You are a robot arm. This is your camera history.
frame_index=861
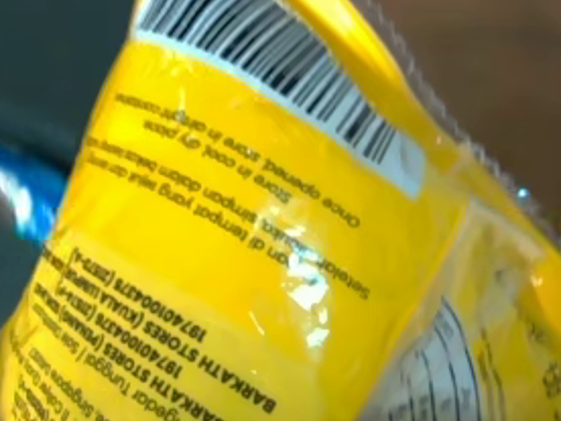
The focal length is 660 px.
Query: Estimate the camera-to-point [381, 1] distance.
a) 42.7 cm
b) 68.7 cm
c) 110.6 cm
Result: a) 42.7 cm
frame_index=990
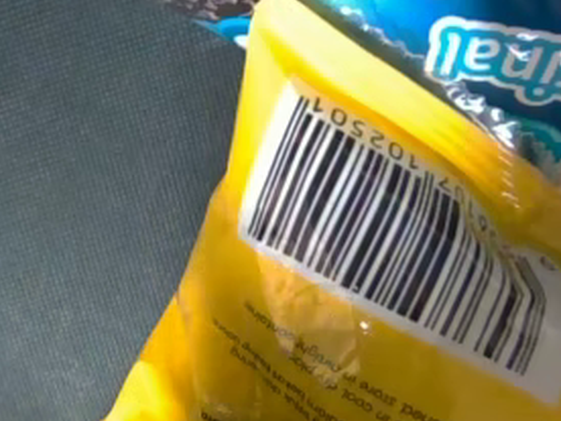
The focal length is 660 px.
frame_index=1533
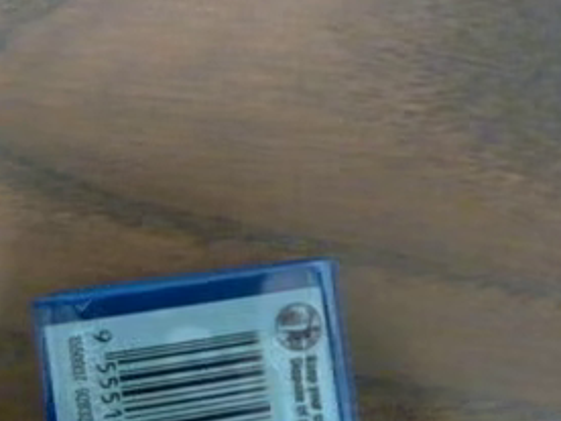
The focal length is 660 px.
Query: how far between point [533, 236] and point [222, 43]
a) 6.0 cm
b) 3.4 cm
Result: a) 6.0 cm
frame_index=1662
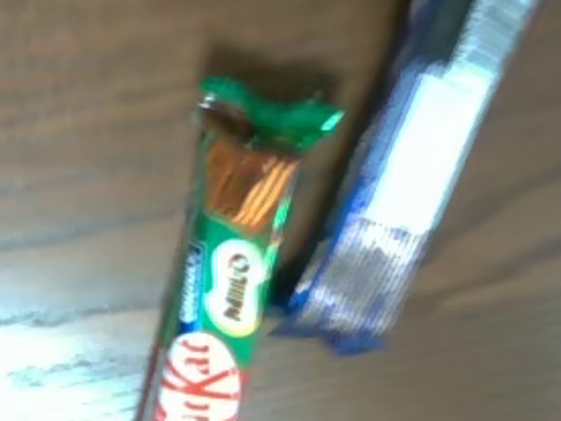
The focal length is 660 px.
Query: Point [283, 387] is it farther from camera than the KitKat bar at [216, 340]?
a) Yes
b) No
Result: a) Yes
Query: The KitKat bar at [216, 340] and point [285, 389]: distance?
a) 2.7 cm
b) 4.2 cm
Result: b) 4.2 cm
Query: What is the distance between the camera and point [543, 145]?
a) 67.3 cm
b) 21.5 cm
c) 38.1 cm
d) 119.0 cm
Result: b) 21.5 cm
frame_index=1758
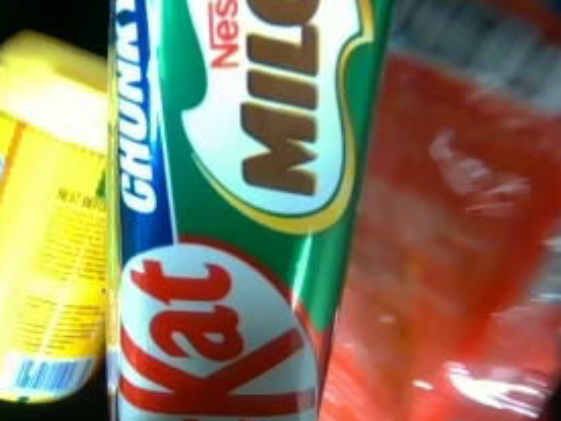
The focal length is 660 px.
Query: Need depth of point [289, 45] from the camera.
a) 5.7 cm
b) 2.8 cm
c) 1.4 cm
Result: a) 5.7 cm
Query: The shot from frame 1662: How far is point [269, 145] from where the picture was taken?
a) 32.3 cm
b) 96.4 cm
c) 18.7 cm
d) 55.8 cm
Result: c) 18.7 cm
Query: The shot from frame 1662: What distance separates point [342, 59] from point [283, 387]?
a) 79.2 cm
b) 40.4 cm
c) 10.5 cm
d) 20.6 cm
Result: c) 10.5 cm
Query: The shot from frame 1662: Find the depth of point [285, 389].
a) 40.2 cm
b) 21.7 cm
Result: b) 21.7 cm
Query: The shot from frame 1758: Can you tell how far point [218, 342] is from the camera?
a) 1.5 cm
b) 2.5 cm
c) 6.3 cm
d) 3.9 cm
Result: c) 6.3 cm
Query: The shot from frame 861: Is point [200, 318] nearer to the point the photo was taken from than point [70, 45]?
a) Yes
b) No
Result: a) Yes
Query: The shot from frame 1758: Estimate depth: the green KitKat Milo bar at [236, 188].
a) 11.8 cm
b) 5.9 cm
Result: b) 5.9 cm
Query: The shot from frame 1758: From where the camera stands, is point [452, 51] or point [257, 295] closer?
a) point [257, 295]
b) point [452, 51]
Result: a) point [257, 295]
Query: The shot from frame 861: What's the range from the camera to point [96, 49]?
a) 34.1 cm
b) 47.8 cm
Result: a) 34.1 cm
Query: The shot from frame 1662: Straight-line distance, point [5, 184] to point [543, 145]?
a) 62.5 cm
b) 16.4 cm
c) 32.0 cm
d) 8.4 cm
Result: b) 16.4 cm
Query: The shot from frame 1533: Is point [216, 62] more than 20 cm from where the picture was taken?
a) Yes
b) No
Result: b) No
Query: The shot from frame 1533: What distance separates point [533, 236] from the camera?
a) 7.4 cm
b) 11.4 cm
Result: b) 11.4 cm
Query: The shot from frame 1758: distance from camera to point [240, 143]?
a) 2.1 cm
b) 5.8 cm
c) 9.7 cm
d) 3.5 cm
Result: b) 5.8 cm
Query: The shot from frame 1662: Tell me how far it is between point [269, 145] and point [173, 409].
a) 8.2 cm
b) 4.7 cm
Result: a) 8.2 cm
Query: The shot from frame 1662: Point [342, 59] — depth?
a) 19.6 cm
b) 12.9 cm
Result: a) 19.6 cm
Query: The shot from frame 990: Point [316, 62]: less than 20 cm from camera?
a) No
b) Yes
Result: b) Yes
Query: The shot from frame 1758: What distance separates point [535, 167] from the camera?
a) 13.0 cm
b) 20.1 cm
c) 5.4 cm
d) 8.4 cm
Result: a) 13.0 cm
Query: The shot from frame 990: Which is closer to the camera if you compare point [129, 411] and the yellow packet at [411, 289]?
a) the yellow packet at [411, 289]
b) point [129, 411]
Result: a) the yellow packet at [411, 289]
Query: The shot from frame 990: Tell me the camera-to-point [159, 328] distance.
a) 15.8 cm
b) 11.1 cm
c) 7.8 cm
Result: b) 11.1 cm
